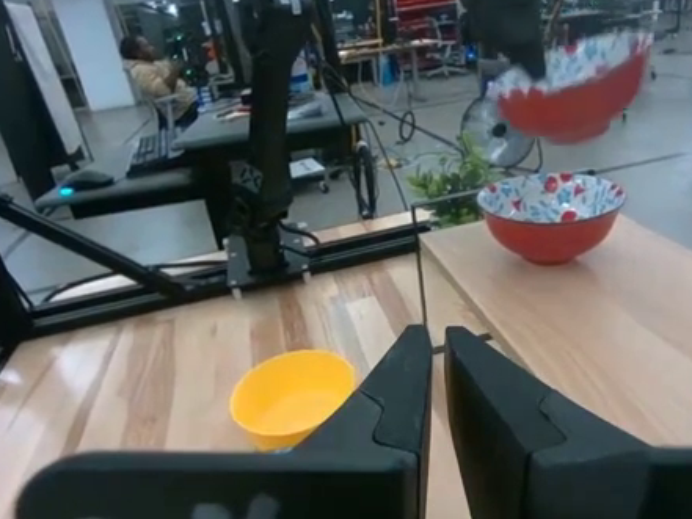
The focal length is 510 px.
- delta to the yellow bowl located at (295,388) (gripper frame): 4.1 inches left; 9.9 inches down; 13.4 inches forward
